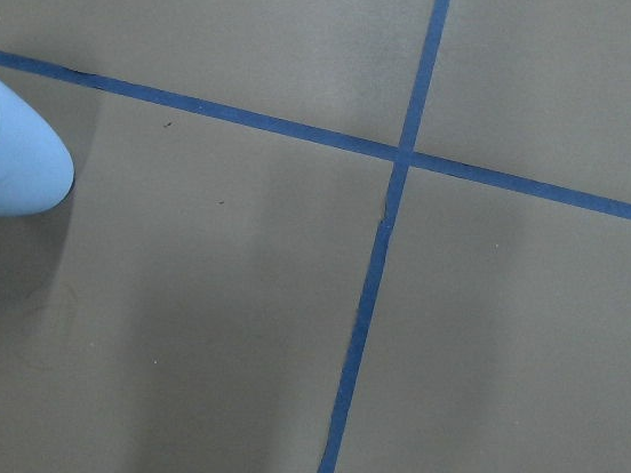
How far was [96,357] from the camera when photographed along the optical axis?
1.134 ft

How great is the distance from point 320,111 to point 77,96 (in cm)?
16.7

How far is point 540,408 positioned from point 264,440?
0.584 ft

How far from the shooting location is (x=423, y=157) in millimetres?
355

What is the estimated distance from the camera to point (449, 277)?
348mm

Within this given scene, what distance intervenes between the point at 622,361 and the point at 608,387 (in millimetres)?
19

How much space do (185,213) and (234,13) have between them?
0.143m

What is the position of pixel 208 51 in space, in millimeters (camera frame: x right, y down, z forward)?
(-74, -127, 363)

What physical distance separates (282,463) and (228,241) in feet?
0.482

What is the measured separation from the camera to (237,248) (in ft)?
1.152

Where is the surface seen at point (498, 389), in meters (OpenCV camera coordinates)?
(0.118, 0.098, 0.341)

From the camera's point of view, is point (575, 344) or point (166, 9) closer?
point (575, 344)

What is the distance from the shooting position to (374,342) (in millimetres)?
345

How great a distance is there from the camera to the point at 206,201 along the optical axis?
1.161 feet

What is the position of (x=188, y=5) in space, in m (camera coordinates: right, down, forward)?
(-0.089, -0.161, 0.367)

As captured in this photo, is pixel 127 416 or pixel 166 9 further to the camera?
pixel 166 9

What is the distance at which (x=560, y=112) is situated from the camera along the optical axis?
14.06 inches

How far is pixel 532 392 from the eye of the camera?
1.118 ft

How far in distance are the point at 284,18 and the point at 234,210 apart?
0.138 m

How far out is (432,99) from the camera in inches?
14.13
